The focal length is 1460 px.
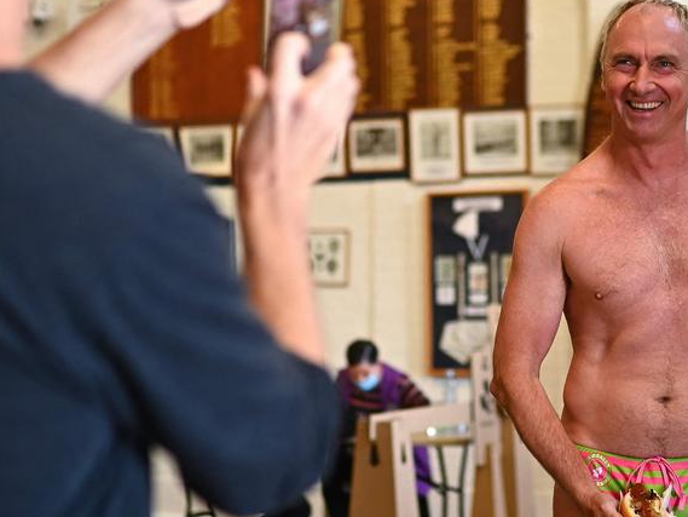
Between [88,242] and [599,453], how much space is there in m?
2.13

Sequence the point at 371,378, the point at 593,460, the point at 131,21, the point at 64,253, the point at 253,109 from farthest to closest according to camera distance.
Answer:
1. the point at 371,378
2. the point at 593,460
3. the point at 131,21
4. the point at 253,109
5. the point at 64,253

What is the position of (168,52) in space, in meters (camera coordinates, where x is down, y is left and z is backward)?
(-1.34, 1.14, -9.58)

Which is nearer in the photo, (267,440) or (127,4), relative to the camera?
(267,440)

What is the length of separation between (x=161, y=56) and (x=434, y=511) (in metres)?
3.40

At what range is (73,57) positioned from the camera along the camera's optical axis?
1.34 metres

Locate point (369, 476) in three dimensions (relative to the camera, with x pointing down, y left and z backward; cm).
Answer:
(93, -11, -627)

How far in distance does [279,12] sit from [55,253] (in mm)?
352

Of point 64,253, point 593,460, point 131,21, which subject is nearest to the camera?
point 64,253

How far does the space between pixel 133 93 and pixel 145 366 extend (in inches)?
352

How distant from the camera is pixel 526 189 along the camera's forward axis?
8.52m

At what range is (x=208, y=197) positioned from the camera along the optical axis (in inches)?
38.9

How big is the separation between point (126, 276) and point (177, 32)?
0.51 metres

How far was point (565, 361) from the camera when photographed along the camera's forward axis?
8371 millimetres

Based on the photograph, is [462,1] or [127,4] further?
[462,1]

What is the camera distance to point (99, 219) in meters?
0.94

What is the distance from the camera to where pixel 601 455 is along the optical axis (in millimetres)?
2917

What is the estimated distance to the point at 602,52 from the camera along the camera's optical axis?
3.12 m

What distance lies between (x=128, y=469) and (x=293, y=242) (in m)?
0.20

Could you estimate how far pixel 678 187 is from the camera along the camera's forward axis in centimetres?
305

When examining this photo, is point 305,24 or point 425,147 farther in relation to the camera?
point 425,147

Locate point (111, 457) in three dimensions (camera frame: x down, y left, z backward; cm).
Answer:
(14, 16, -105)

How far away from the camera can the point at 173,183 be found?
3.21 feet
